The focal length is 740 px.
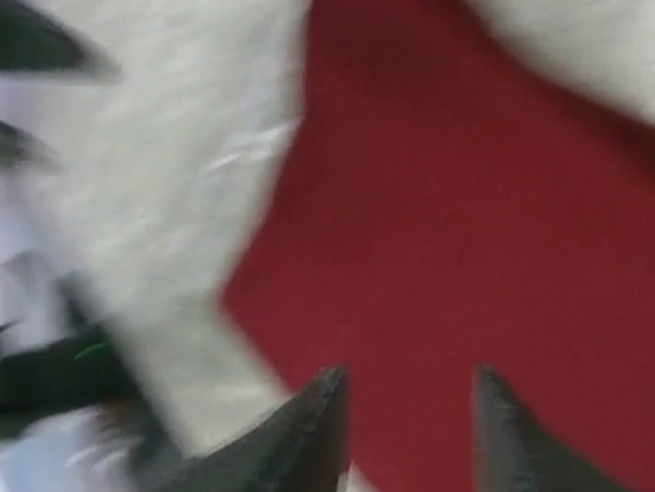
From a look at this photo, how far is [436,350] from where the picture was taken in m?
0.30

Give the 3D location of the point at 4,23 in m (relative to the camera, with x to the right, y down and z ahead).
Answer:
(-0.101, -0.070, 0.255)

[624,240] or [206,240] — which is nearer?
[624,240]

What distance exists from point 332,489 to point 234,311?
0.31 meters

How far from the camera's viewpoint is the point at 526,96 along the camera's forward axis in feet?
0.85

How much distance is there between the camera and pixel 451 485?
0.988 feet

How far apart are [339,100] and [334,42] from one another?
0.03m

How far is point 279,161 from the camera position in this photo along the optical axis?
0.38m

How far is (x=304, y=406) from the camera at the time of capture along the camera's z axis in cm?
12.0

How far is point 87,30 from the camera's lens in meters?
0.60

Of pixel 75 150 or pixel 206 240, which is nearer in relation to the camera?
pixel 206 240

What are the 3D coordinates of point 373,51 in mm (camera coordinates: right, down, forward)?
(20, -82, 318)

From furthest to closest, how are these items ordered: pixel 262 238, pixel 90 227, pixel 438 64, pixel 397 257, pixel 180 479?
pixel 90 227, pixel 262 238, pixel 397 257, pixel 438 64, pixel 180 479

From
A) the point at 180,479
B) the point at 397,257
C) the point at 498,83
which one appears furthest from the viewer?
the point at 397,257

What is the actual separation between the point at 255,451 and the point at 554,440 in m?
0.04

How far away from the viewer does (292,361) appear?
1.264 feet

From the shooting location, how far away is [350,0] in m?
0.33

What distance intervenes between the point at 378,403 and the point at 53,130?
0.47 m

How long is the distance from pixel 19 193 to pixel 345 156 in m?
0.56

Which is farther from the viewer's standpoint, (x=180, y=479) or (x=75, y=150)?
(x=75, y=150)

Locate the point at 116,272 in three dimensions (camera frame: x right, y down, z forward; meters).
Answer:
(-0.165, 0.022, 0.615)

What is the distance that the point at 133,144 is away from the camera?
1.837 feet
